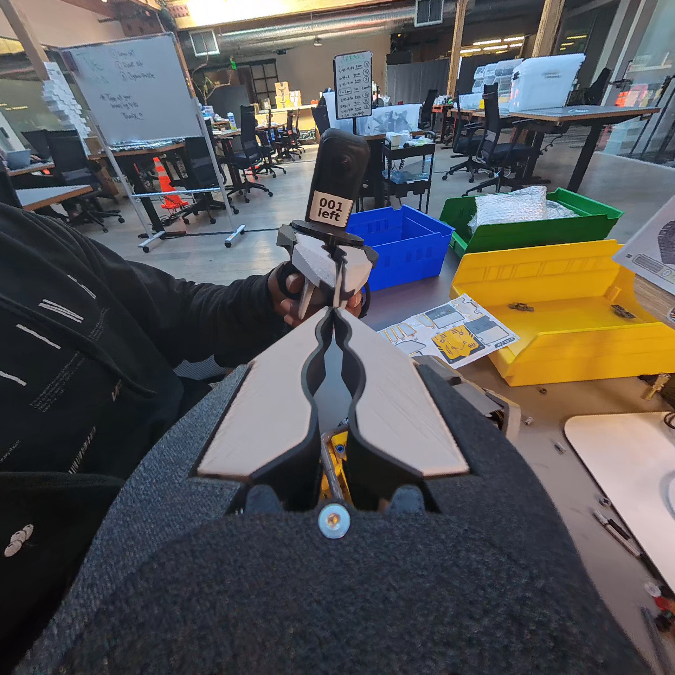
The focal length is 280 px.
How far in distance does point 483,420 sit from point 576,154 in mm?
6170

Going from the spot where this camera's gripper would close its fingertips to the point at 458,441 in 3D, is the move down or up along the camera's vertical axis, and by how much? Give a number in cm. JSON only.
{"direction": "down", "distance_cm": 4.0}

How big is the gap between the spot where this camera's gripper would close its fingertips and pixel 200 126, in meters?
3.021

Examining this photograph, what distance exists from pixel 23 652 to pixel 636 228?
3644 millimetres

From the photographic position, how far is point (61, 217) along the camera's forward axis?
139.56 inches

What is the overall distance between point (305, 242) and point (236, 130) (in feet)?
16.529

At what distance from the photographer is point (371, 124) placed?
250.4 centimetres

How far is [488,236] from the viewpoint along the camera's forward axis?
0.572 metres

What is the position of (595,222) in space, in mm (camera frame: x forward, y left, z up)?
(556, -505, 227)

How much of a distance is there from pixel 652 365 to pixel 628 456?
0.466 ft

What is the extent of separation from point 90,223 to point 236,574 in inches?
211.56

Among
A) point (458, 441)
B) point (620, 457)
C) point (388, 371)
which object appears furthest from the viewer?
point (620, 457)

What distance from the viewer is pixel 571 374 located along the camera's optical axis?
361mm

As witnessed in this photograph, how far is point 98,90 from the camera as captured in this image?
226.0cm

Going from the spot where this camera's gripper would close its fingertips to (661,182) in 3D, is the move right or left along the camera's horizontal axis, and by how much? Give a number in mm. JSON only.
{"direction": "right", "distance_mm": 3702}

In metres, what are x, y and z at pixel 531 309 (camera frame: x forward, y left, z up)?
(0.490, -0.335, 0.048)

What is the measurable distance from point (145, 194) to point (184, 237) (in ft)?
1.665

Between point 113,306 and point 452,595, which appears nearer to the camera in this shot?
point 452,595

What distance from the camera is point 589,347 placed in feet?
1.057

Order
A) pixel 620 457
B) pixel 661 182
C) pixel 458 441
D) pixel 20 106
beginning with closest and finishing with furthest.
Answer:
pixel 458 441 < pixel 620 457 < pixel 661 182 < pixel 20 106

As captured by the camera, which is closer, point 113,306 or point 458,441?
point 458,441

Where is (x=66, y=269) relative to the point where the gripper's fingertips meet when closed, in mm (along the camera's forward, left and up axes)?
(165, 305, 62)

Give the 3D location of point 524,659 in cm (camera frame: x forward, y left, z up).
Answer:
(3.8, -2.5, -4.3)

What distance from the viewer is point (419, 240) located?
542mm

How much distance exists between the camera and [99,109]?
2342 millimetres

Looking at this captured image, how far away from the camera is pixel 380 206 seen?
9.369 feet
